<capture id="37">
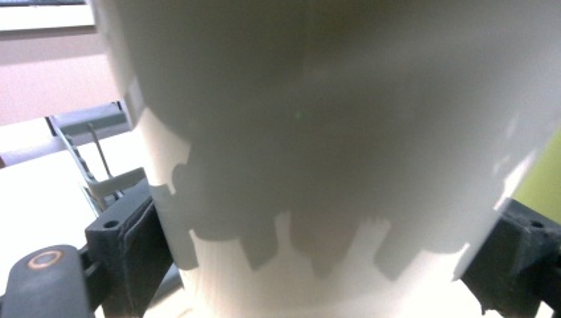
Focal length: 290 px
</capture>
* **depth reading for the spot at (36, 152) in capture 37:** 168 centimetres.
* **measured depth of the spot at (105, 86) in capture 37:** 146 centimetres.
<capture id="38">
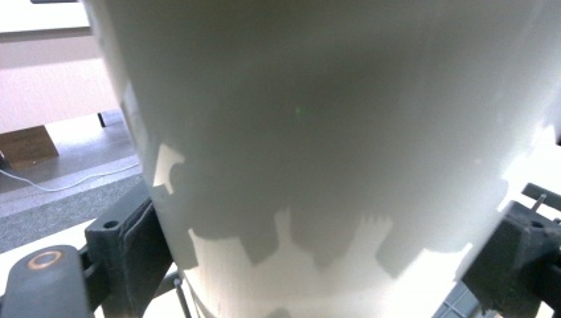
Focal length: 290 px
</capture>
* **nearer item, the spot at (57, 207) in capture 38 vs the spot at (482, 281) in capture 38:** The spot at (482, 281) in capture 38.
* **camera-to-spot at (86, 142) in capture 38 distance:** 174 centimetres.
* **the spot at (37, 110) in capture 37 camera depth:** 130 centimetres.
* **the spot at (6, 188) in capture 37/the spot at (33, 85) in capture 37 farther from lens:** The spot at (33, 85) in capture 37.
